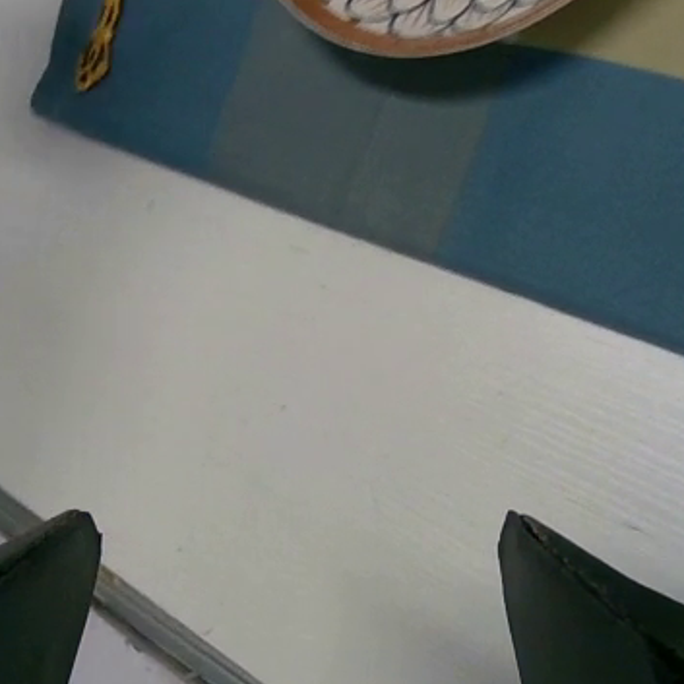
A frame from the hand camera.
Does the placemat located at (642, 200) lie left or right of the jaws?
Right, I think.
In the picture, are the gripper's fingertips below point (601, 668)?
No.
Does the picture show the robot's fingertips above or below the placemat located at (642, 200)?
The robot's fingertips appear below the placemat located at (642, 200) in the picture.
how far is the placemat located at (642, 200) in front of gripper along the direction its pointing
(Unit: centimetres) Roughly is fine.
18 cm in the pointing direction.
